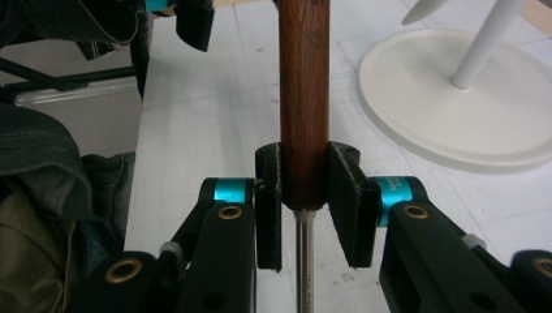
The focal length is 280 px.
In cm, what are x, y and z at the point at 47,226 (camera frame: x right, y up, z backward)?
(-22.4, -6.9, -27.5)

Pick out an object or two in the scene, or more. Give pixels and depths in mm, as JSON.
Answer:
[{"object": "brown wooden handle", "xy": [303, 98], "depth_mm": 88}]

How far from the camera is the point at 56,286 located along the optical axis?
236mm

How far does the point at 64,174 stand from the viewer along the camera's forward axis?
10.95 inches

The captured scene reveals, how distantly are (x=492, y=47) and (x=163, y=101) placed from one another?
333 millimetres

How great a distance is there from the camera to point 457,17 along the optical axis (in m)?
0.393

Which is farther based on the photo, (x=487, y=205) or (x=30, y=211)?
(x=30, y=211)

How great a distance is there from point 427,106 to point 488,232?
0.418ft

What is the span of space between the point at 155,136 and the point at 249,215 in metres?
0.255

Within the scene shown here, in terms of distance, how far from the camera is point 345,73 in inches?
13.05

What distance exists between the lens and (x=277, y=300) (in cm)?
19.4

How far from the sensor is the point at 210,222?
63 mm

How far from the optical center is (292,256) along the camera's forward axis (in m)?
0.212

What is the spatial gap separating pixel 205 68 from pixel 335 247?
262mm

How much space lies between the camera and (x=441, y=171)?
248mm

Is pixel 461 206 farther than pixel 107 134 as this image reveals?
No

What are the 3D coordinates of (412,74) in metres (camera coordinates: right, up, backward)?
(0.149, 0.088, -0.308)

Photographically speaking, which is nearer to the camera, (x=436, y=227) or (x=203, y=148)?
(x=436, y=227)
